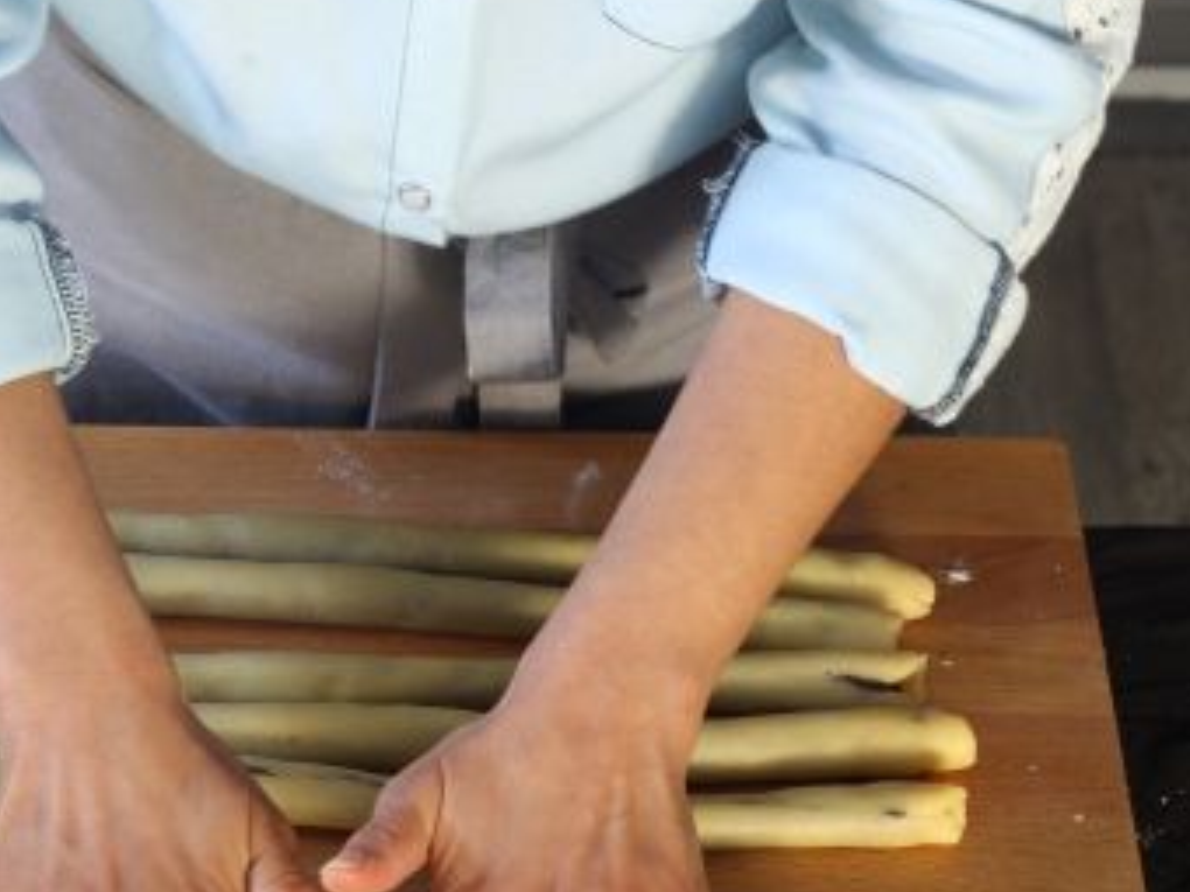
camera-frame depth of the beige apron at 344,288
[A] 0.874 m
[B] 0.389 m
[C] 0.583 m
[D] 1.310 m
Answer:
[D] 1.310 m
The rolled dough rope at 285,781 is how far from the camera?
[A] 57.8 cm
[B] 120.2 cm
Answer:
[B] 120.2 cm
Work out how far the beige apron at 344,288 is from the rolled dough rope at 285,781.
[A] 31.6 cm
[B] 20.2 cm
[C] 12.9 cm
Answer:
[B] 20.2 cm
